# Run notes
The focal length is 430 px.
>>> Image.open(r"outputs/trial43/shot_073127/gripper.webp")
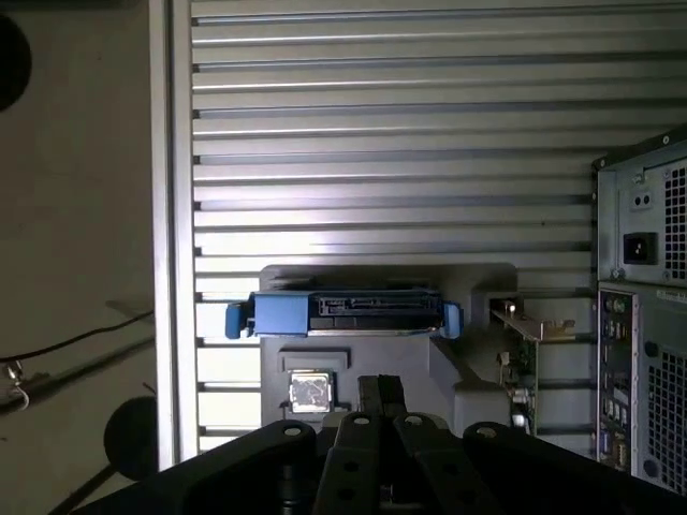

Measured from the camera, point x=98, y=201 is 1.200 meters away.
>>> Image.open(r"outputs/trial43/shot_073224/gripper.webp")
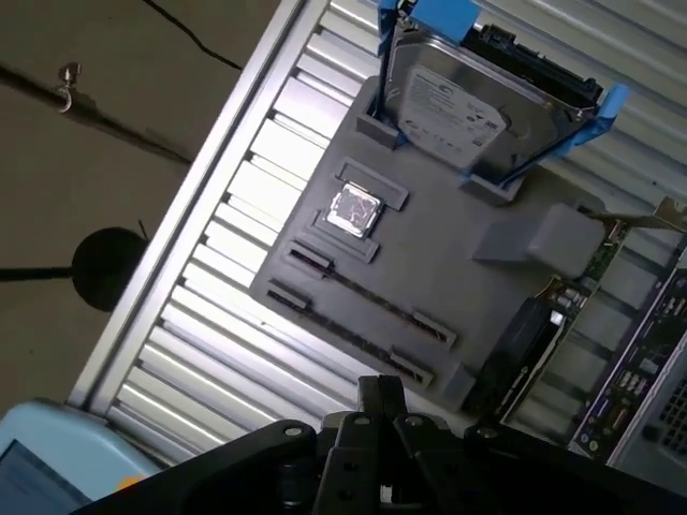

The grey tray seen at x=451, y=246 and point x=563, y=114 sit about 0.155 meters from each other.
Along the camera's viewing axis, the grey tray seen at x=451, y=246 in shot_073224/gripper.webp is 0.337 meters out.
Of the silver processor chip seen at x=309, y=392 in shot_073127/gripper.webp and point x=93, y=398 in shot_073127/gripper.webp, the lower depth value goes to the silver processor chip seen at x=309, y=392 in shot_073127/gripper.webp.
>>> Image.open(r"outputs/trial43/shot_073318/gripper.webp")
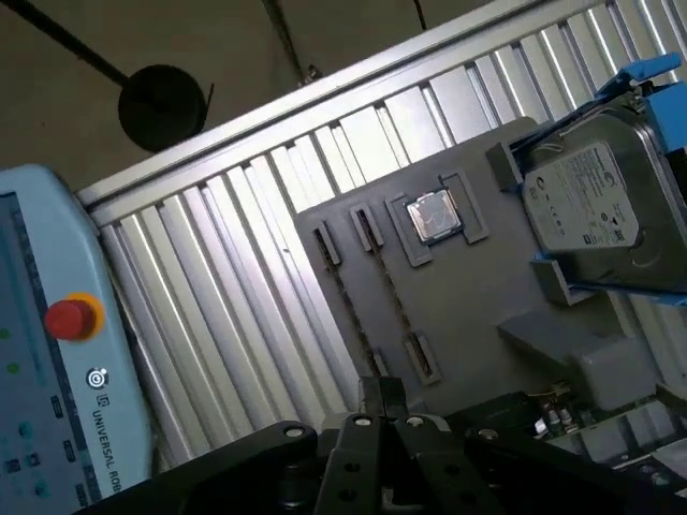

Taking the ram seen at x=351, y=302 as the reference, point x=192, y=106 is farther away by 0.833 meters.
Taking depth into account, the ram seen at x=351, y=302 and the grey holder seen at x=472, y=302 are 0.096 meters apart.
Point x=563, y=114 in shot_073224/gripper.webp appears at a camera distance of 0.193 meters.
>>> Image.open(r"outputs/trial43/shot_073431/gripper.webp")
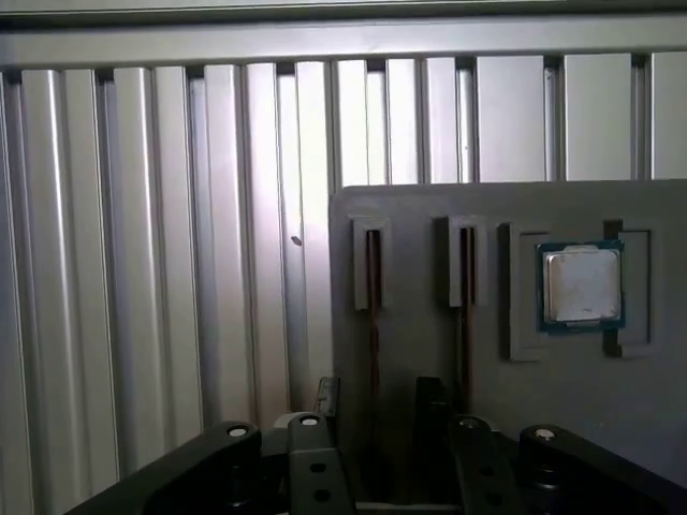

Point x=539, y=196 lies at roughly 0.181 meters from the camera.
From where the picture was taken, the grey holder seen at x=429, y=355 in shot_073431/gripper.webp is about 0.185 meters away.
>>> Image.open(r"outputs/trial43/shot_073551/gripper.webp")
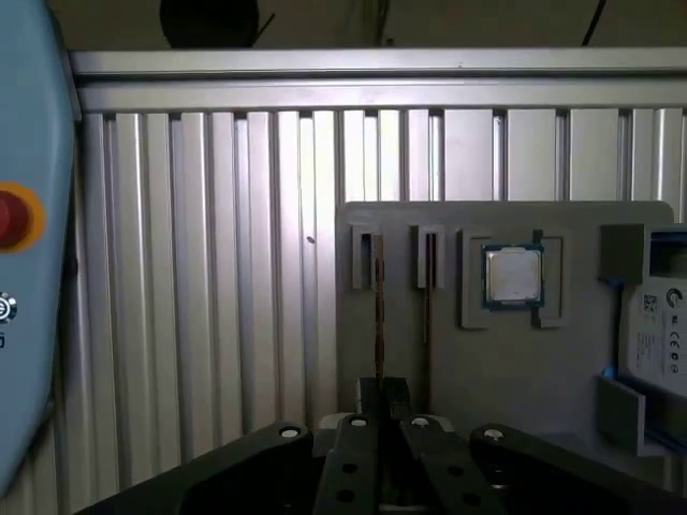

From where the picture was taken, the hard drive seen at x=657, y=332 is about 0.225 meters away.
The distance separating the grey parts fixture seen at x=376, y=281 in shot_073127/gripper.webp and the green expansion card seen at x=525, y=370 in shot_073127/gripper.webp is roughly 0.135 meters.
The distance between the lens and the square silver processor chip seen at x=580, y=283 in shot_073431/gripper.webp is 0.173 meters.
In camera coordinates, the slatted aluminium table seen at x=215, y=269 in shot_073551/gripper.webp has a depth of 0.262 meters.
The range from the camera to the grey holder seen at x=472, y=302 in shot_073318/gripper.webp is 0.336 meters.
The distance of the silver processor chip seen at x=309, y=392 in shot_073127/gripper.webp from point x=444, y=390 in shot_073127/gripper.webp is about 0.119 meters.
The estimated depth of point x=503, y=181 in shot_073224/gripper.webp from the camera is 0.306 meters.
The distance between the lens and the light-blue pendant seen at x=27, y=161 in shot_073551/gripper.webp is 0.223 meters.
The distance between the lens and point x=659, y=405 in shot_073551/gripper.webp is 0.225 meters.
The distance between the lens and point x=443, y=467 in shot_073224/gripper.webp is 0.091 meters.
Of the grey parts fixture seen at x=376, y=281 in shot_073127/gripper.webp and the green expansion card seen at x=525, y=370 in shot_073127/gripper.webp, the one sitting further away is the grey parts fixture.
